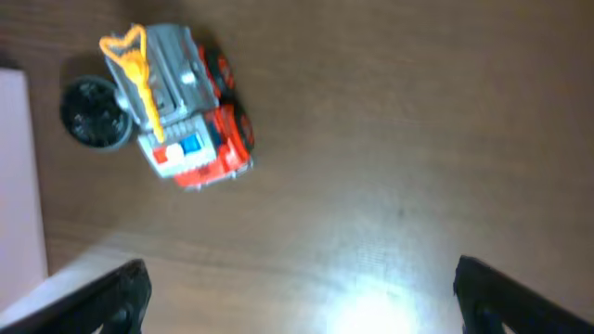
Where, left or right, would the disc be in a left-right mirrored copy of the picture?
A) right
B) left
A
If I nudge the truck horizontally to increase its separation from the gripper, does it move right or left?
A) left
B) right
A
